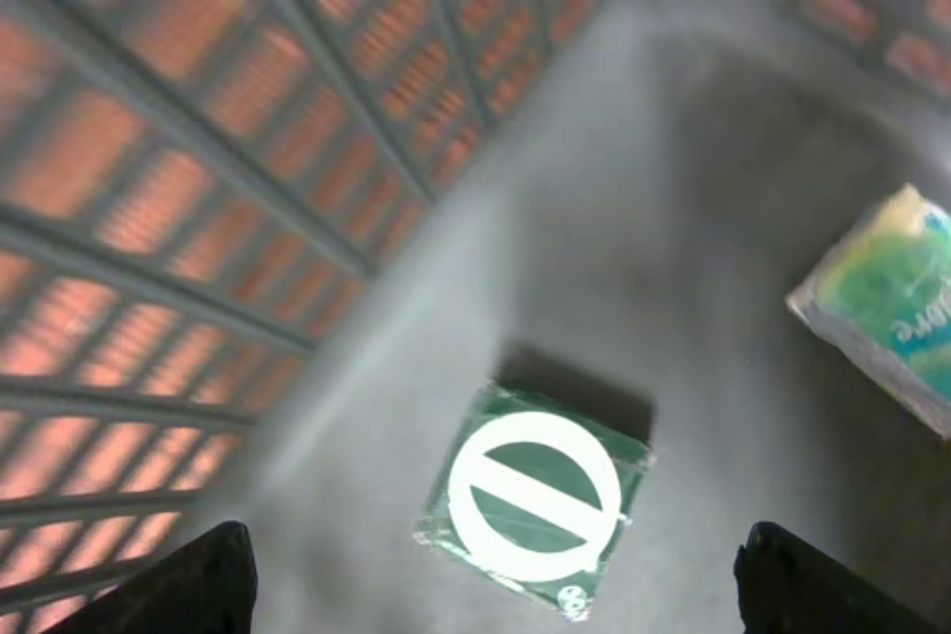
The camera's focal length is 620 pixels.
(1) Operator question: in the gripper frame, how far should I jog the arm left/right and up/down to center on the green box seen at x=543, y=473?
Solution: right by 1.9 cm, down by 5.9 cm
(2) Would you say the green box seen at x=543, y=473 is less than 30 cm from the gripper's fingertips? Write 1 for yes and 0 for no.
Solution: 1
